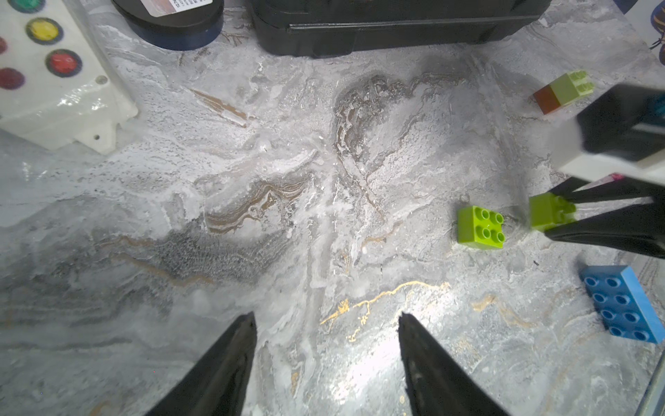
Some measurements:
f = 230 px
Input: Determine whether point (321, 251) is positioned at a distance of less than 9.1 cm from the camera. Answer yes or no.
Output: No.
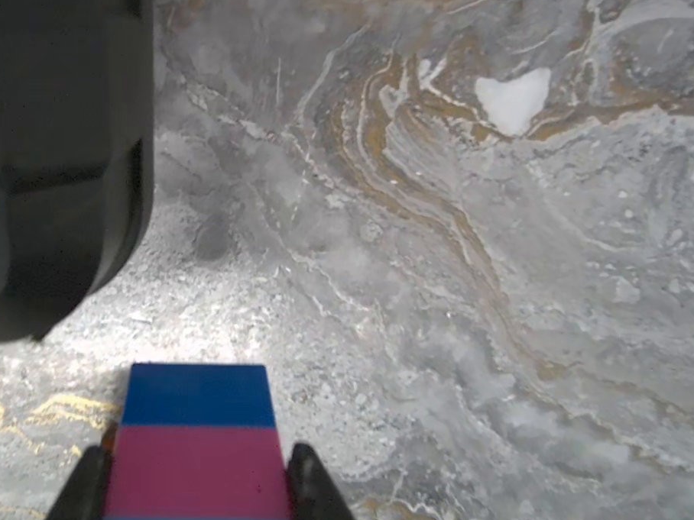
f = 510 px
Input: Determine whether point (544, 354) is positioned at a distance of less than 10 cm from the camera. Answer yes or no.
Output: No.
